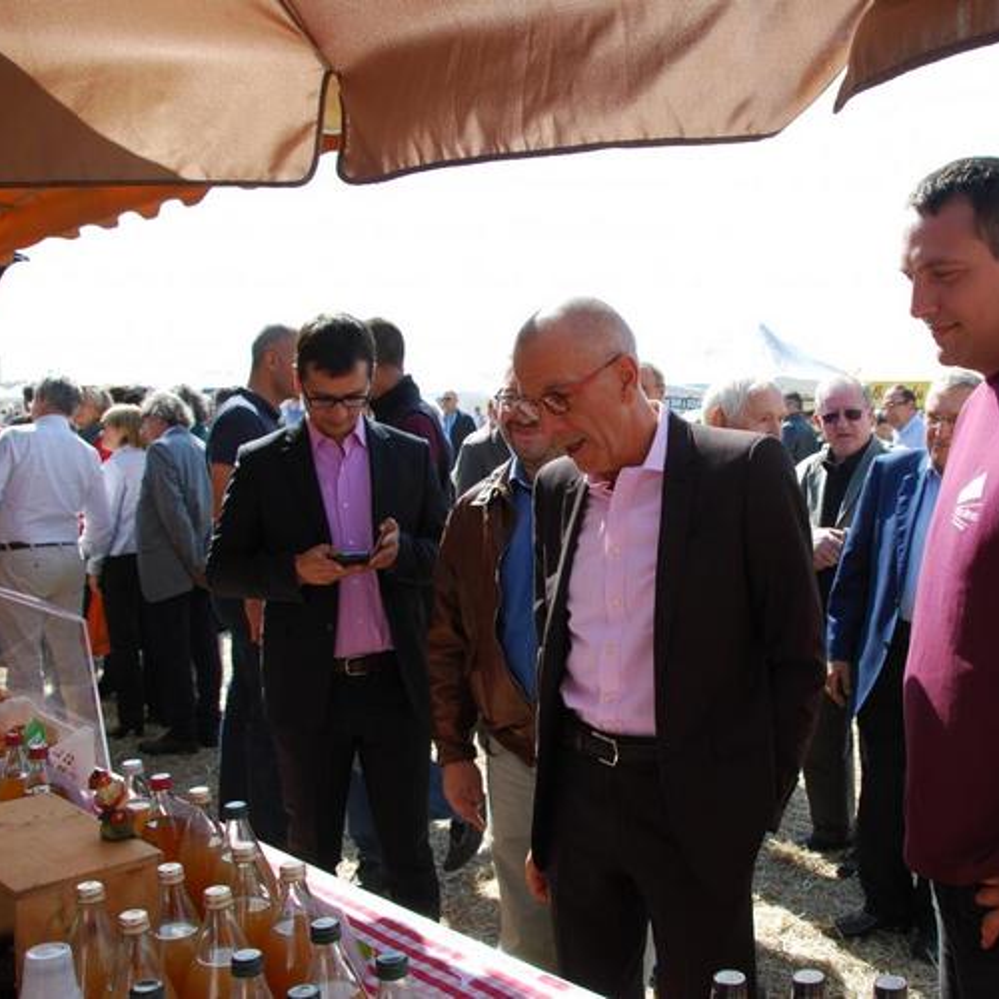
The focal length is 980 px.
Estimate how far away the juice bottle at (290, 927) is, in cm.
133.4
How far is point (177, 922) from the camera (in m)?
1.335
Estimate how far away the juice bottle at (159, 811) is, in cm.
166.7
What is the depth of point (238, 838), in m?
1.603
